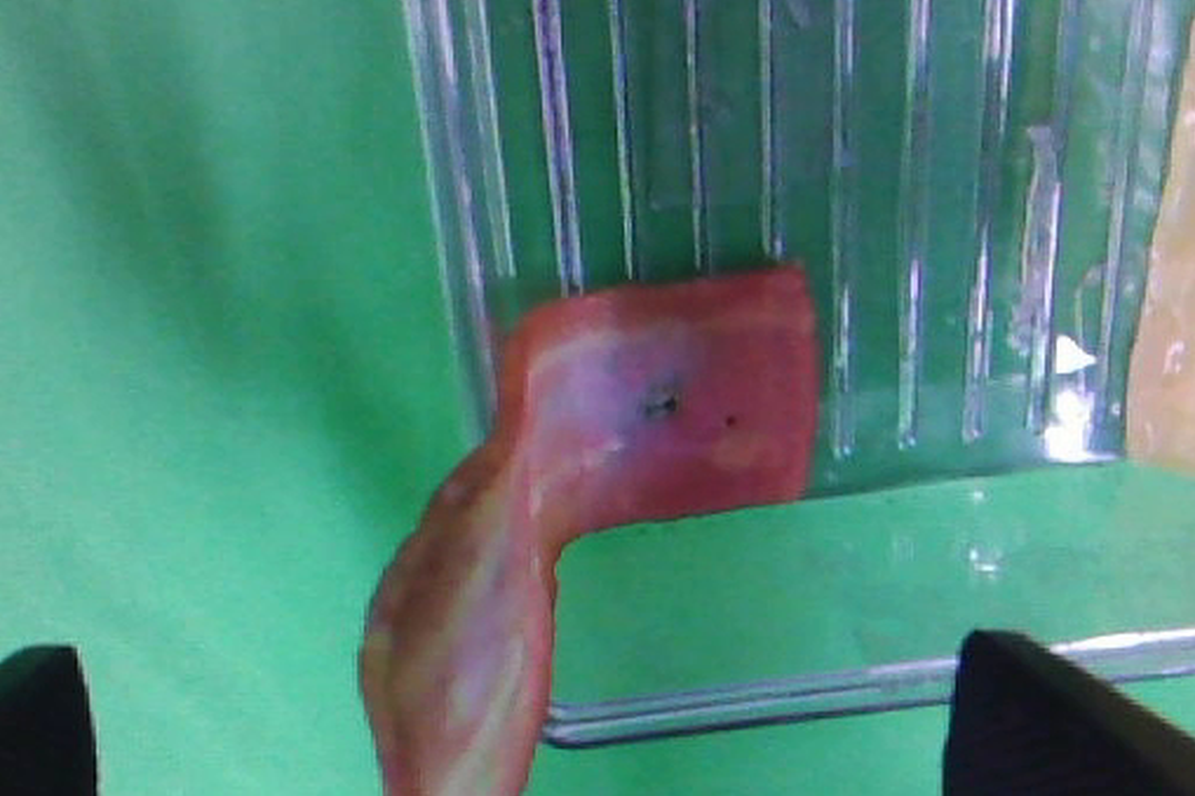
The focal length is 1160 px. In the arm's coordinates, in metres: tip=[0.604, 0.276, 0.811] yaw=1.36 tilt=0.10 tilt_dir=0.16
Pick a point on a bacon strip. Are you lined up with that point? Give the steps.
Bacon strip: at (585, 517)
Going straight down, the gripper lands at: (512, 641)
Offset right in the picture: about 0.015 m
Offset up in the picture: about -0.018 m, ignoring height (the point only appears above the landing spot because of the viewpoint)
Picture right, in the arm's axes = (cos(yaw), sin(yaw)) = (cos(1.36), sin(1.36)) = (0.209, 0.978)
Picture up, in the arm's axes = (-sin(yaw), cos(yaw)) = (-0.978, 0.209)
Move = offset right * picture right + offset up * picture up = 0.015 * (0.209, 0.978) + (-0.018) * (-0.978, 0.209) = (0.021, 0.011) m
Goal = tip + move = (0.604, 0.276) + (0.021, 0.011) = (0.625, 0.287) m
Distance to move = sqrt(0.021^2 + 0.011^2) = 0.024 m
Lined up (within 0.02 m)? 0.024 >= 0.02, so no
